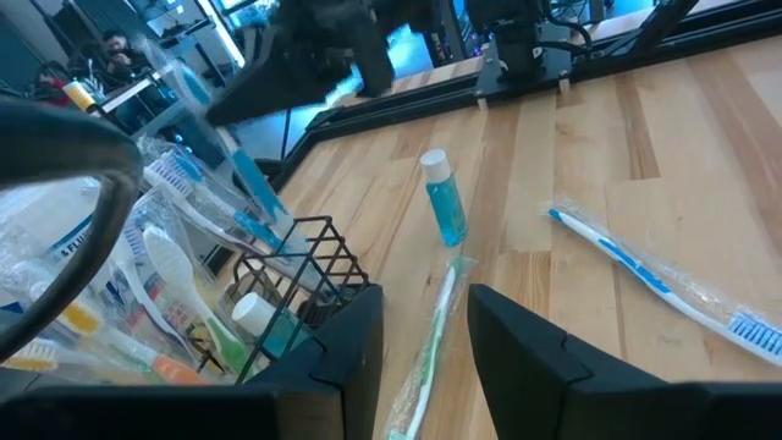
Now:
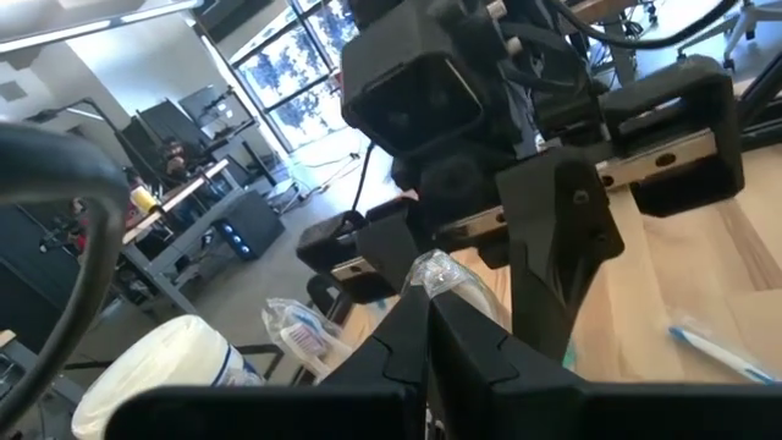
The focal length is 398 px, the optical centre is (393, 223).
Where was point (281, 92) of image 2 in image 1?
out of view
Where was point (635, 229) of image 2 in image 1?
[547, 130]
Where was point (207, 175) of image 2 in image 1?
[153, 76]
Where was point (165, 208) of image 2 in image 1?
[106, 109]
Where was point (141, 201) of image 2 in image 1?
[77, 97]
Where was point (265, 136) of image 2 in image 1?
[223, 41]
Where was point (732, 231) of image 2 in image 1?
[628, 130]
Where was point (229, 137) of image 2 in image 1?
[179, 36]
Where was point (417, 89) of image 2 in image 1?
moved
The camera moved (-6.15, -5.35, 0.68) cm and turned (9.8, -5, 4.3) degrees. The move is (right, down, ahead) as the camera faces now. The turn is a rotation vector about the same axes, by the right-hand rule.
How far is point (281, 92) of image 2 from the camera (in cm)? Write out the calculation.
Match in image 1: out of view, so can't triangulate
Estimated depth ~ 486.2 cm
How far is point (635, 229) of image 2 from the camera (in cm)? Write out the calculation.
Match in image 1: (547, 130)
Lens distortion: small
With the camera's turn undone = (547, 130) rotated by (-9.8, 5, -4.3) degrees = (578, 185)
Parallax in x = 578 - 635 = -57 px
Pixels from centre = 578 - 393 = 185 px
Depth = (focal length * move right - pixels from centre * move ahead) / parallax = (398 * (-6.15) - 185 * 0.68) / (-57) = (-2447.7 - 125.8) / (-57) = -2573.5 / (-57) = 45.1 cm
